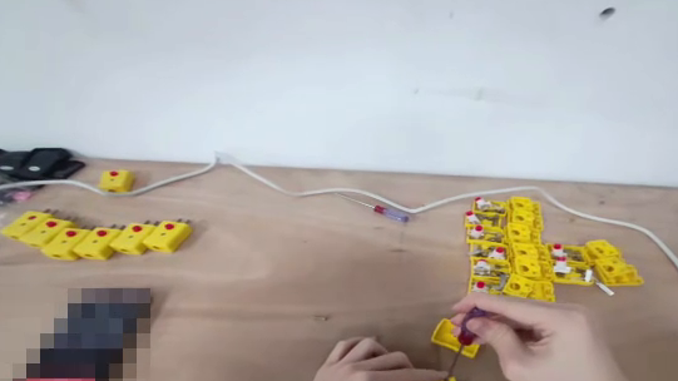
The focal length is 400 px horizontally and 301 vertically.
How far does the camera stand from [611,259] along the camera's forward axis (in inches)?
17.34

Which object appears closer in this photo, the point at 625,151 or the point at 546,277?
the point at 546,277

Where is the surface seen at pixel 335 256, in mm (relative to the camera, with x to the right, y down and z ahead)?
(-2, 112, 495)

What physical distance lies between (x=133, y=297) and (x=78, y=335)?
64 mm

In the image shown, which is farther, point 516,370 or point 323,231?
point 323,231

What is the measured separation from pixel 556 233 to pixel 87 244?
59.8 centimetres

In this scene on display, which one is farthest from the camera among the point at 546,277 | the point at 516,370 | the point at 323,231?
the point at 323,231

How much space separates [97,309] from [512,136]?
1.904ft

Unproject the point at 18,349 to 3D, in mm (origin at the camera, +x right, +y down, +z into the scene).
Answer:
(-288, 195, 390)

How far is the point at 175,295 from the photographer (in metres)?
0.474

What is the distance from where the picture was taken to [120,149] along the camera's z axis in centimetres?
70.2

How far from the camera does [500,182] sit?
592 millimetres

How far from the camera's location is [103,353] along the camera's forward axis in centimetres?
43.2

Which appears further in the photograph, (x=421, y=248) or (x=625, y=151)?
(x=625, y=151)

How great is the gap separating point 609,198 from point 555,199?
9.3cm

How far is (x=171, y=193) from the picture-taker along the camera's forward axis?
2.095ft

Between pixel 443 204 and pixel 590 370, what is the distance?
36.6cm

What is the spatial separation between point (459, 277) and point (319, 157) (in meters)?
0.326

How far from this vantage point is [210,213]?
0.593 metres

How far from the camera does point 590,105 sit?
499mm

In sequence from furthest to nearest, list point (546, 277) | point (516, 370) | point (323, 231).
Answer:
point (323, 231)
point (546, 277)
point (516, 370)

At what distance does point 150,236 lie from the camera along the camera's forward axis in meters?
0.534

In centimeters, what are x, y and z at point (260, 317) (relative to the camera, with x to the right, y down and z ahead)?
(-8.4, 18.7, 43.7)
